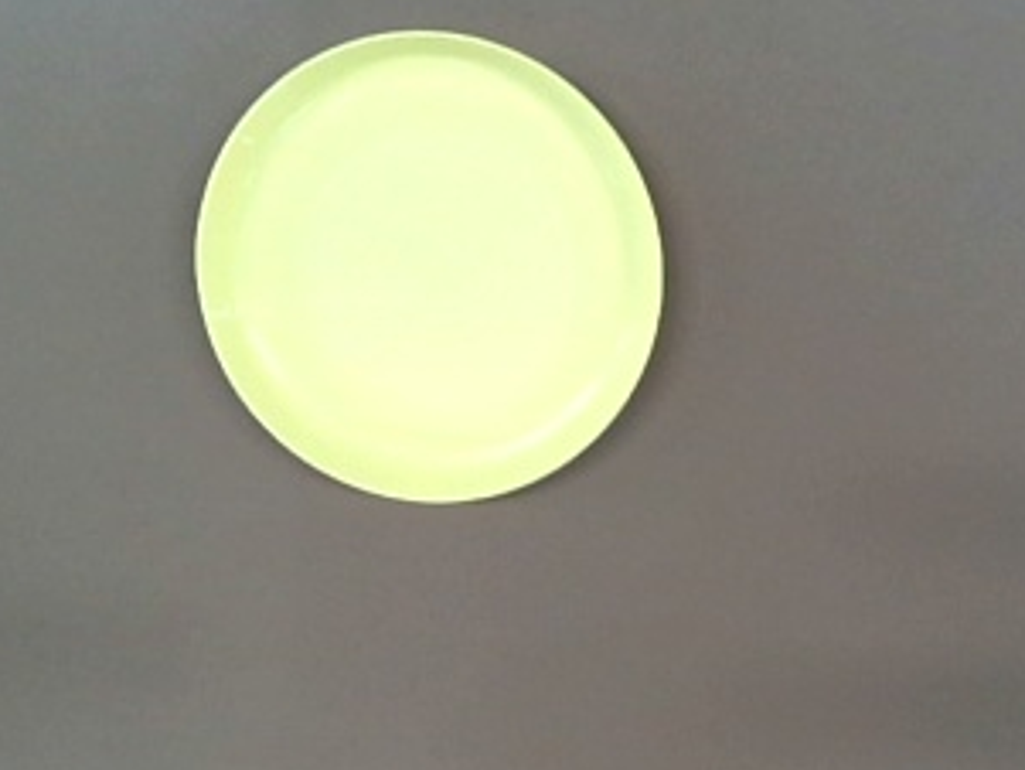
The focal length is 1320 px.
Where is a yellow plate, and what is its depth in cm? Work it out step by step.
Location: (430, 247)
Edges: (427, 32), (427, 499)
Span in the image = 499 − 32 = 467 px
Actual span ≈ 18.5 cm
Depth = focal length × actual span / span in the image = 1320 × 18.5 / 467 = 52.3 cm
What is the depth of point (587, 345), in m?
0.544
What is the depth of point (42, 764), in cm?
60.8
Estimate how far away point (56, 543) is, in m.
0.574
